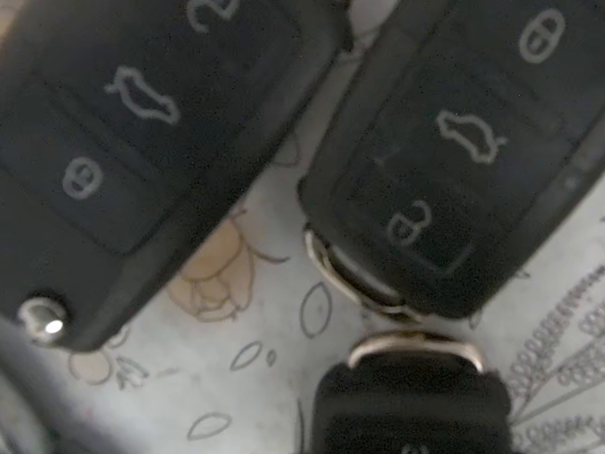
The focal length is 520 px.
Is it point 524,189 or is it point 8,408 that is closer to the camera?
point 524,189

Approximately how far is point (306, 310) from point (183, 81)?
1.66 inches

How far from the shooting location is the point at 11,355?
10.7cm

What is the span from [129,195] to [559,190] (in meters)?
0.06

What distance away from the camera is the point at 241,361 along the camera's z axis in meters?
0.10

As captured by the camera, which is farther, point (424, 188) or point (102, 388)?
point (102, 388)

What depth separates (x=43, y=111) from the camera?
72 mm

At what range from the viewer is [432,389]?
0.08 meters

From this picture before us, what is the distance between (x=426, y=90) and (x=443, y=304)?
0.092 ft

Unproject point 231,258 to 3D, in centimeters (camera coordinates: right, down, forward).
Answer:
(-1.1, 0.5, 9.2)

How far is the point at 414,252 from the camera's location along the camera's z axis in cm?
6.8

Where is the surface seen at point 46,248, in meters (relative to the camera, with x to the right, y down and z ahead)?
(-0.033, 0.002, 0.078)

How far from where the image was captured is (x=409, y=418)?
7.8 cm

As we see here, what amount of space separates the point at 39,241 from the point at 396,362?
0.176 feet

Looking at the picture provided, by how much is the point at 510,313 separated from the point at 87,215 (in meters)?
0.07

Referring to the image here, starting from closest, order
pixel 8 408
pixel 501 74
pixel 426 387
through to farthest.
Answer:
pixel 501 74
pixel 426 387
pixel 8 408

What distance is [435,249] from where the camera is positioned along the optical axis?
6.7 cm

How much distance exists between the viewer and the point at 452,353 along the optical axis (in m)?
0.08

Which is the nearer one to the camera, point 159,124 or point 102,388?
point 159,124

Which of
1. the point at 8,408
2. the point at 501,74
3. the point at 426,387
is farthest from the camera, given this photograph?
the point at 8,408

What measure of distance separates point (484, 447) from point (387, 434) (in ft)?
0.05

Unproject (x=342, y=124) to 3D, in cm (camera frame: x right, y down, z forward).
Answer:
(0.6, -1.2, 6.6)

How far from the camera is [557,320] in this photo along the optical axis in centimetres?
8.3
